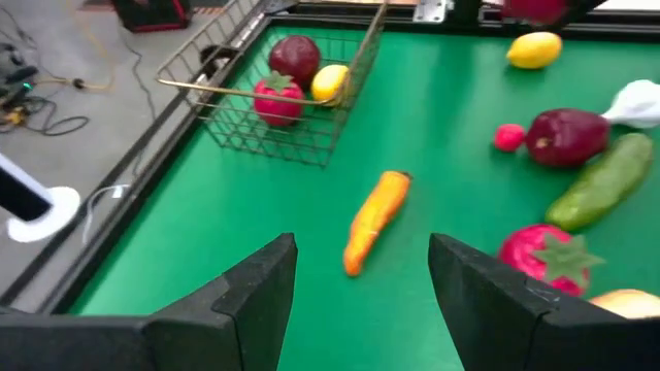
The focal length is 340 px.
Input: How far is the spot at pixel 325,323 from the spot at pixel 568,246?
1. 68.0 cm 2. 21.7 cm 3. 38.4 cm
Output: 2.
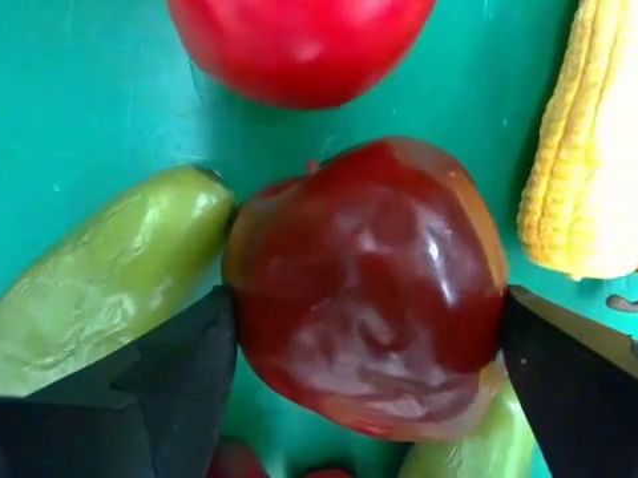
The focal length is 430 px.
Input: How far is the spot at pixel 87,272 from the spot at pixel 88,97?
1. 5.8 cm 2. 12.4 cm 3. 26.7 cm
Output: 1.
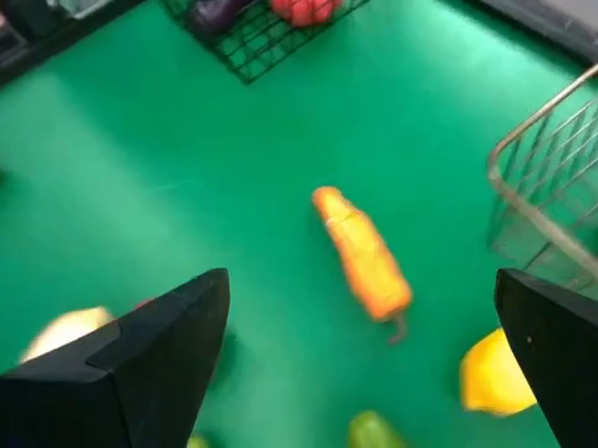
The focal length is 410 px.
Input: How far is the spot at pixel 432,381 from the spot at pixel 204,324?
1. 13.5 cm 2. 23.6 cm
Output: 2.
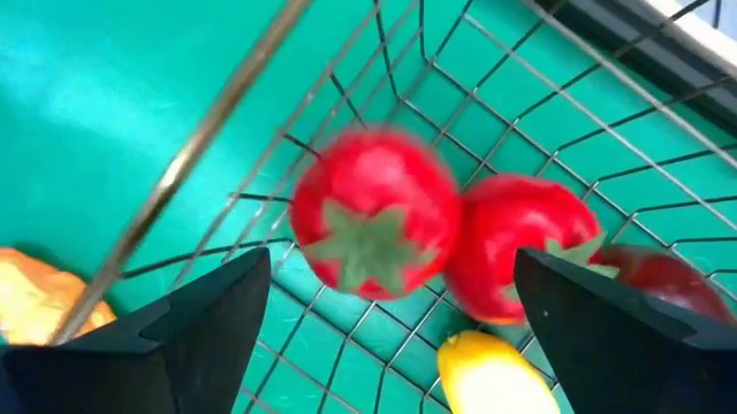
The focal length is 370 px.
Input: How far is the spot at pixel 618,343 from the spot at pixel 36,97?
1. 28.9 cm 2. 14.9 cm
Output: 1.
